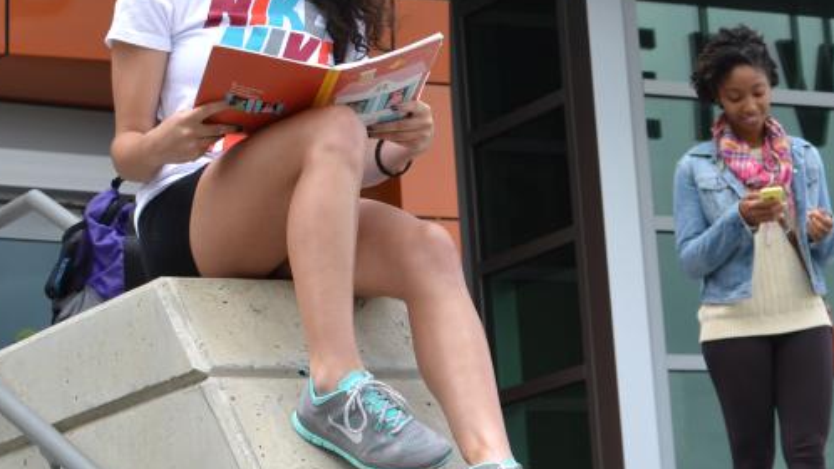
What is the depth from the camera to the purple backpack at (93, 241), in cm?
423.0
